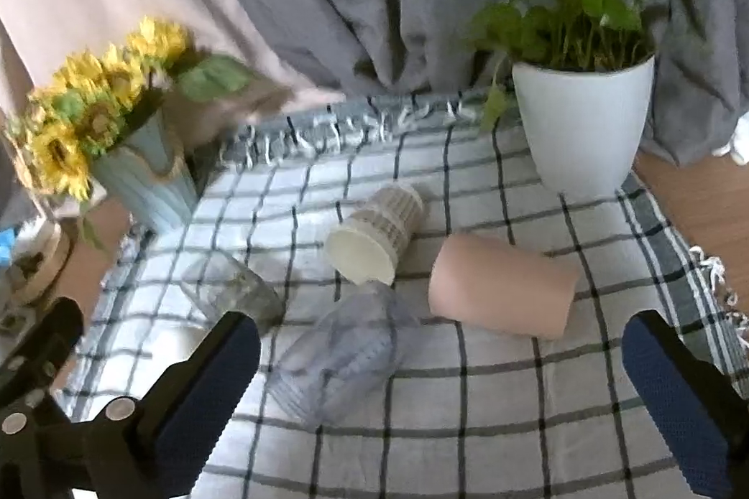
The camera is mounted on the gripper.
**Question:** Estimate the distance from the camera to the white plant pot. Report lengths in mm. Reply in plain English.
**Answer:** The depth is 372 mm.

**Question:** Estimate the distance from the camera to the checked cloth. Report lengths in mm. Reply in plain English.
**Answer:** The depth is 252 mm.

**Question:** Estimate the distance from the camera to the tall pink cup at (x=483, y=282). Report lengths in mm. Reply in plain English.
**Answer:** The depth is 319 mm.

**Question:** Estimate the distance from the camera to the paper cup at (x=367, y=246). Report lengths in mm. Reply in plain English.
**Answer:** The depth is 376 mm.

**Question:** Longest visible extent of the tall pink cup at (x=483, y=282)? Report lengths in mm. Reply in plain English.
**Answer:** I'd guess 106 mm.

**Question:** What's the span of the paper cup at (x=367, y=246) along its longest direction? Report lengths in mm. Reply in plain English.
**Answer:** About 106 mm.

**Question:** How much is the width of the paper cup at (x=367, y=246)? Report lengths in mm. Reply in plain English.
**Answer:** Somewhere near 59 mm.

